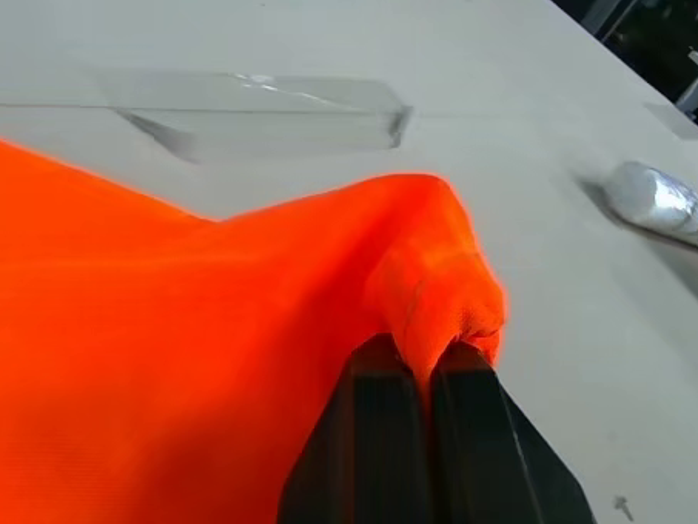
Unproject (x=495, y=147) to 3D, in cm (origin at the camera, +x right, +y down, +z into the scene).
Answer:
(8.6, -6.7, 36.0)

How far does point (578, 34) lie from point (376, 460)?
0.76m

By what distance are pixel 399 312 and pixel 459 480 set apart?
0.03m

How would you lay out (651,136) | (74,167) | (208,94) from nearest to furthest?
(74,167)
(208,94)
(651,136)

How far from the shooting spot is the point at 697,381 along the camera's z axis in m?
0.28

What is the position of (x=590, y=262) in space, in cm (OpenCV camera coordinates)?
(12.5, 0.1, 31.3)

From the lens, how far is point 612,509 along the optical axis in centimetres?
18.9

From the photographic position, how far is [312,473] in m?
0.06

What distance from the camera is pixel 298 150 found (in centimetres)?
25.8

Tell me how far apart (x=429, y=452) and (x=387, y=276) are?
0.03m

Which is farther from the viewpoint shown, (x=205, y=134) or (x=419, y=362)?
(x=205, y=134)

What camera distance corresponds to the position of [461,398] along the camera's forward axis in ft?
0.22

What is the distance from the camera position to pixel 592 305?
0.28m

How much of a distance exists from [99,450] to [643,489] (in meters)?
0.18

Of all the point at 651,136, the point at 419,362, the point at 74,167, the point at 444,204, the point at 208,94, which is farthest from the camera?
the point at 651,136

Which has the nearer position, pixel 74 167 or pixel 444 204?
pixel 444 204

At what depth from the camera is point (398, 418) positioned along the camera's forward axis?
66 mm

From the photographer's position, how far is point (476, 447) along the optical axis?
0.207ft

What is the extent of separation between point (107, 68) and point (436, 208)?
0.597 ft

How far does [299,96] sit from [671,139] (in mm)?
432

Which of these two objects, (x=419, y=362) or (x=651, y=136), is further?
(x=651, y=136)

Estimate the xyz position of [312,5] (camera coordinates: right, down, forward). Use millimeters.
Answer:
(-23, -158, 385)

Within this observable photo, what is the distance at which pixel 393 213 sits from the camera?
0.11 metres
